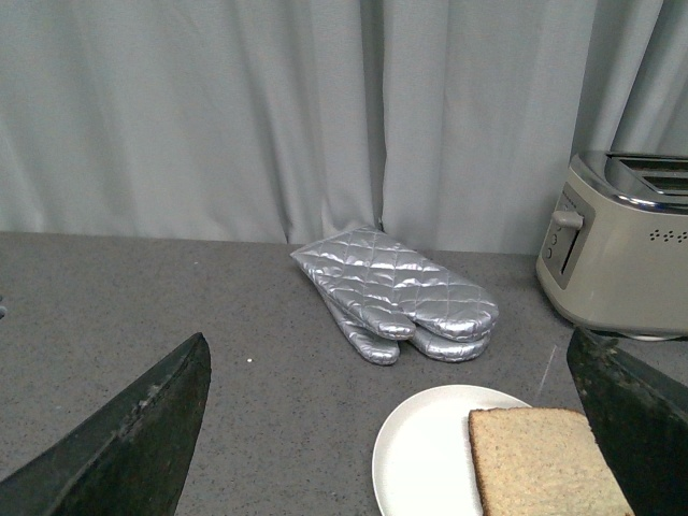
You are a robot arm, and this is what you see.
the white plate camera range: 39.1 cm
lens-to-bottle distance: no bottle in view
